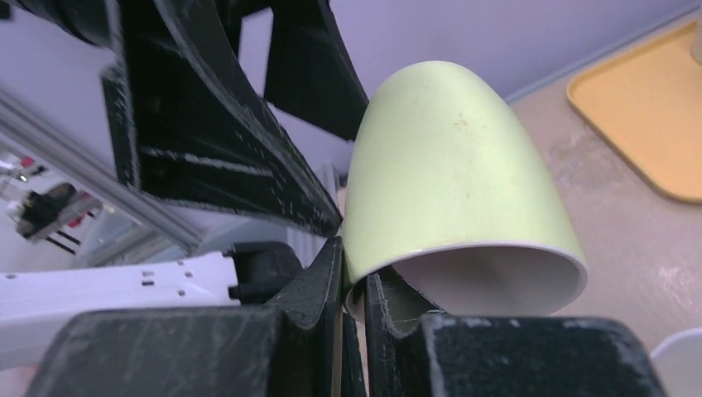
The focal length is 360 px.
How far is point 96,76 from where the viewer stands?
0.465 meters

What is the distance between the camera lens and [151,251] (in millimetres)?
776

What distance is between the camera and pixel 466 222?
0.097 metres

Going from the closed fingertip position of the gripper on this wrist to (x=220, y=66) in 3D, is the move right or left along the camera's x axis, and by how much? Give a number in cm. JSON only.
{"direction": "left", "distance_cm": 4.1}

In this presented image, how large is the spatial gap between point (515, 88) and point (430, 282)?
18.86 inches

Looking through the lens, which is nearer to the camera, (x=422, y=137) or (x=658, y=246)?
(x=422, y=137)

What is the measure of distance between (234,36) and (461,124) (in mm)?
121

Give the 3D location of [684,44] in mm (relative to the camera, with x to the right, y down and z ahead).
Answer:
(378, -185, 412)

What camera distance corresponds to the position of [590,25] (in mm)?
491

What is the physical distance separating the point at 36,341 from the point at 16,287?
4.0 centimetres

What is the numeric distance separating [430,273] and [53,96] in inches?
22.35

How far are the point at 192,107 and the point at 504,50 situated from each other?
1.627 feet

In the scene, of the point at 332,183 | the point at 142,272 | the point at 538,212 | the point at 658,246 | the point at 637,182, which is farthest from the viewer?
the point at 332,183

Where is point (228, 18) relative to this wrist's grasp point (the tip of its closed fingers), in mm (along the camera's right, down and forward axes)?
(-54, -106, 6)

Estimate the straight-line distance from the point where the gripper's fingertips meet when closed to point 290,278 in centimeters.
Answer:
18.8

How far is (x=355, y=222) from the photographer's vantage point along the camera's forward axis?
4.68 inches

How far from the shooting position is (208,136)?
134mm

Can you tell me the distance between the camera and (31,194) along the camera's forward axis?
1215mm

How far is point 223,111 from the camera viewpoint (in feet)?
0.409

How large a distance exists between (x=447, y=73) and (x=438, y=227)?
0.074 meters

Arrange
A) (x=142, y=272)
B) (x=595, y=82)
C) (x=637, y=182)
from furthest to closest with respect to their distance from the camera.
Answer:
1. (x=595, y=82)
2. (x=637, y=182)
3. (x=142, y=272)

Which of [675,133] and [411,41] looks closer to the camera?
[675,133]

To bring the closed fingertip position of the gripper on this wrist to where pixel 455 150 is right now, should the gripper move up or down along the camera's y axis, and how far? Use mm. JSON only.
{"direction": "up", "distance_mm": 43}

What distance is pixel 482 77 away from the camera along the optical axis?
528 mm

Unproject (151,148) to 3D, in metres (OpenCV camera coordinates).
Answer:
(-0.076, -0.020, 0.131)

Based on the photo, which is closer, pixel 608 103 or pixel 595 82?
pixel 608 103

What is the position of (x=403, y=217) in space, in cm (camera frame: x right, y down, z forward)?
(1.3, 0.4, 10.4)
